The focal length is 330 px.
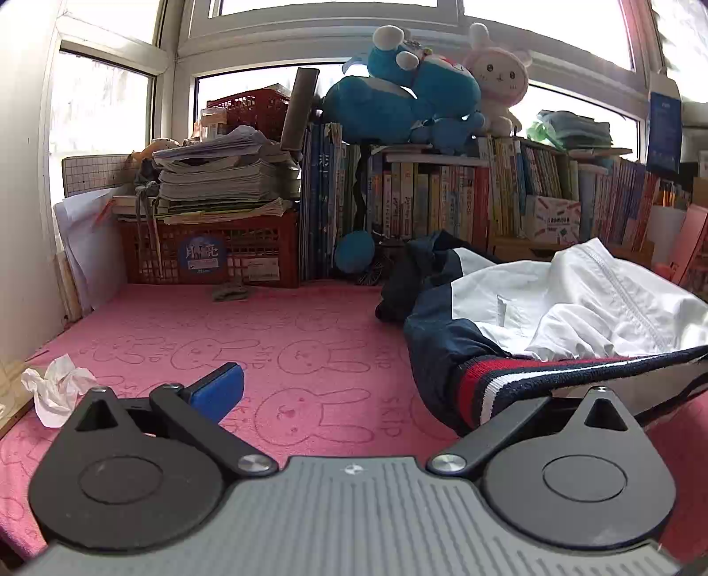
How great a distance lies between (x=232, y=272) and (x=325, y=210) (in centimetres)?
20.4

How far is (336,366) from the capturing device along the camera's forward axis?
1.127 ft

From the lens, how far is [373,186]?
58.1cm

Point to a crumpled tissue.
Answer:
(55, 390)

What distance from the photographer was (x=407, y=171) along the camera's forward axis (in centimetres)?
58.0

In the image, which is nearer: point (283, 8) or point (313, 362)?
point (313, 362)

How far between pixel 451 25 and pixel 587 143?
0.423 m

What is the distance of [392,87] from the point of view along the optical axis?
53.1cm

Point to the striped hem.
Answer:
(509, 377)

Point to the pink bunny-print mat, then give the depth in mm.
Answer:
(266, 337), 402 mm

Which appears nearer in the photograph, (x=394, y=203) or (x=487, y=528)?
(x=487, y=528)

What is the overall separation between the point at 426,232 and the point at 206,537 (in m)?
0.642

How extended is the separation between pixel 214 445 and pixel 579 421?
8.8 cm

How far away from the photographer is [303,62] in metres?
0.648

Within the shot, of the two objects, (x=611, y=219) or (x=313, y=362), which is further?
(x=611, y=219)

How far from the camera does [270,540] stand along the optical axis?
38mm

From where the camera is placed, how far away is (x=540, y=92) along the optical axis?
64.8 centimetres

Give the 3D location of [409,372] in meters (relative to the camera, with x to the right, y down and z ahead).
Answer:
(0.059, 0.091, 0.334)

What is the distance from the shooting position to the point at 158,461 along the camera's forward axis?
0.052 metres

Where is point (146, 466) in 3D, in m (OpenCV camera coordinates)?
(-0.042, 0.037, 0.050)
